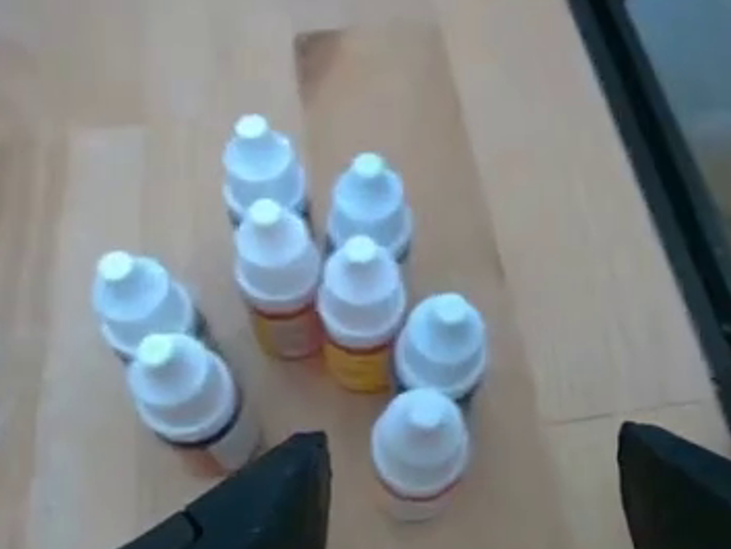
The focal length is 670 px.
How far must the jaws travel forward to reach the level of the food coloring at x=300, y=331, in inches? 1.6 inches
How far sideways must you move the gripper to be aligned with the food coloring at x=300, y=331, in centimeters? 3.4 centimeters to the left
